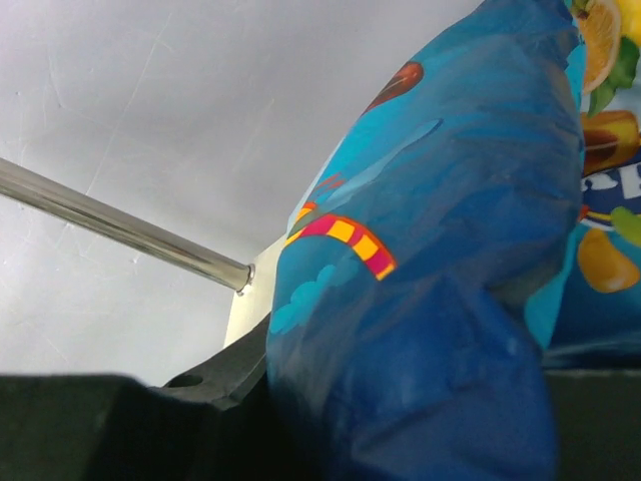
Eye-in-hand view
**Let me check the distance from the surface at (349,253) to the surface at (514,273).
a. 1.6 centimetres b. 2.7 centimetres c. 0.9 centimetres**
b

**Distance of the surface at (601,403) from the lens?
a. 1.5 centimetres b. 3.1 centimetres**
b

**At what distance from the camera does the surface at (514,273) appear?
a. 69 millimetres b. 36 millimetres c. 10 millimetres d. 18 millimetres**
a

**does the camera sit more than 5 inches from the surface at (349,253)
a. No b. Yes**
a

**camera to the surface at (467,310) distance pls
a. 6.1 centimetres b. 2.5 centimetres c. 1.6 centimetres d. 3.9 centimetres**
a

